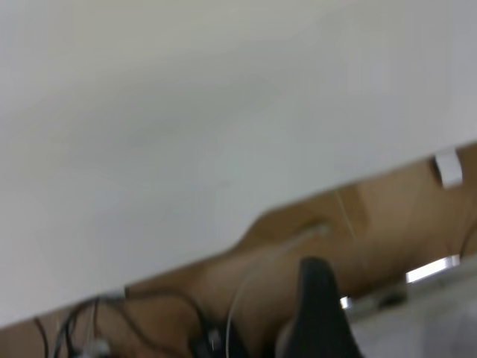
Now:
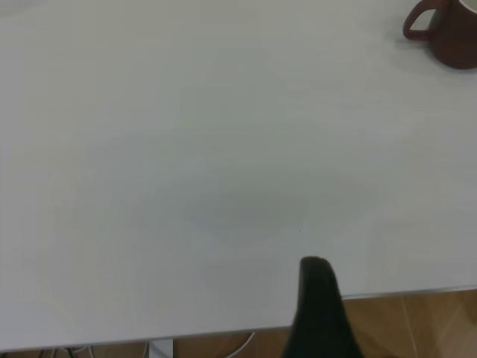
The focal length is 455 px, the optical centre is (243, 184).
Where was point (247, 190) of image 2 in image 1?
[149, 117]
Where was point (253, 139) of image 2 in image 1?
[142, 53]
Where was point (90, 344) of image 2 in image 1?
[17, 321]
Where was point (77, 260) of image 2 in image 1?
out of view
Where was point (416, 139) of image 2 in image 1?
[320, 21]
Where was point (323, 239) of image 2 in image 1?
[242, 154]
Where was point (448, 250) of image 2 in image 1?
[366, 139]
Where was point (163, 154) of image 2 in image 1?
[38, 92]
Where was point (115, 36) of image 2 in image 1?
out of view
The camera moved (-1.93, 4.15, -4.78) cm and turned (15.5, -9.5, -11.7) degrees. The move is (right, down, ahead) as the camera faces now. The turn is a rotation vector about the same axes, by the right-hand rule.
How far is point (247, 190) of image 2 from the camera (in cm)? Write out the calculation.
Same point in image 1: (149, 117)
Lens distortion: small
Corrected for the turn = (149, 117) rotated by (-15.5, 9.5, 11.7) degrees = (229, 231)
Parallax in y = 231 - 190 = 41 px
Pixels from centre = 231 - 184 = 47 px
Depth = (focal length · move down - pixels from centre · move ahead) / parallax = (455 · 4.15 - 47 · (-4.78)) / 41 = (1888.25 - (-224.66)) / 41 = 2112.91 / 41 = 51.5 cm
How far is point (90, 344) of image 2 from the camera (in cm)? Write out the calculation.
Same point in image 1: (17, 321)
Lens distortion: small
Corrected for the turn = (17, 321) rotated by (-15.5, 9.5, 11.7) degrees = (50, 408)
Parallax in y = 408 - 344 = 64 px
Pixels from centre = 408 - 184 = 224 px
Depth = (focal length · move down - pixels from centre · move ahead) / parallax = (455 · 4.15 - 224 · (-4.78)) / 64 = (1888.25 - (-1070.72)) / 64 = 2958.97 / 64 = 46.2 cm
